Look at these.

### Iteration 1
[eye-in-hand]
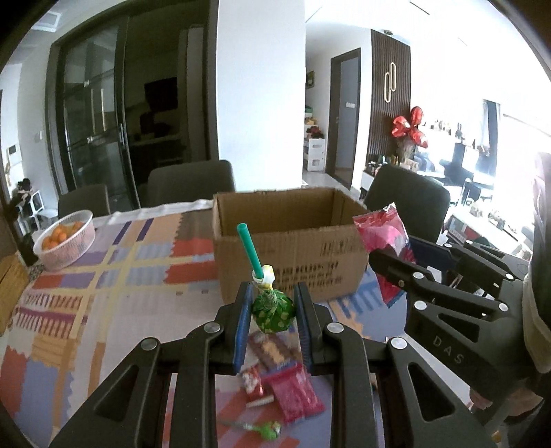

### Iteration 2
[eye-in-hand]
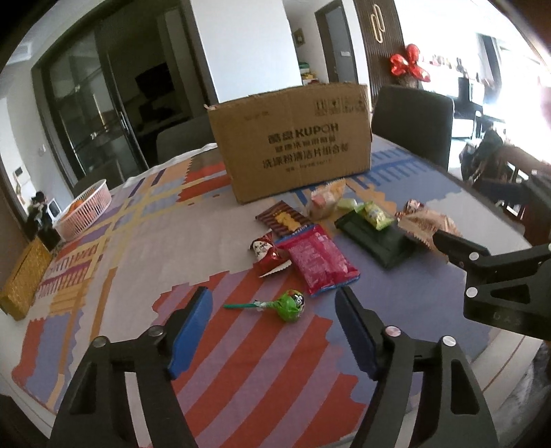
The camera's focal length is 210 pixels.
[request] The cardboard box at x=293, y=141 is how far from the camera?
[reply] 269 mm
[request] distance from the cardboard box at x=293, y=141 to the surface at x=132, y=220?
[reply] 368 mm
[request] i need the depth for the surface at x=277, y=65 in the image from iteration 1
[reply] 1074 mm
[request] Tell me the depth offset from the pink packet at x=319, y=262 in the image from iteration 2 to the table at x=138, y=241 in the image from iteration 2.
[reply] 126 mm
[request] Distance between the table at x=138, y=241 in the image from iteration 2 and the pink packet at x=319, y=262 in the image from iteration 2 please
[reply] 307 mm
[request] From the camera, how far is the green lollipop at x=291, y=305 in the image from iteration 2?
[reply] 158 mm
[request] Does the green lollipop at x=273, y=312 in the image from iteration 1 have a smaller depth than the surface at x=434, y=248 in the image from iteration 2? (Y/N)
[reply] Y
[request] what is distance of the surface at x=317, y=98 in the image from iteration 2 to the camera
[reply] 233 mm
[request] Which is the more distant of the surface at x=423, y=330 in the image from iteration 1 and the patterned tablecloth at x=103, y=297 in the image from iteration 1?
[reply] The patterned tablecloth at x=103, y=297 in the image from iteration 1
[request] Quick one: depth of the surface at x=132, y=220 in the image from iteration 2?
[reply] 387 mm
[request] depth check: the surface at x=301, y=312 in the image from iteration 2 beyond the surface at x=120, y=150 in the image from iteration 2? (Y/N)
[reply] N
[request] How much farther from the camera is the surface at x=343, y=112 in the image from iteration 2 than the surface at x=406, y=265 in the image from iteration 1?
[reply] 132 mm
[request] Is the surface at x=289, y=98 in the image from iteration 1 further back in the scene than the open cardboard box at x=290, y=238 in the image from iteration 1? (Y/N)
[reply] Y
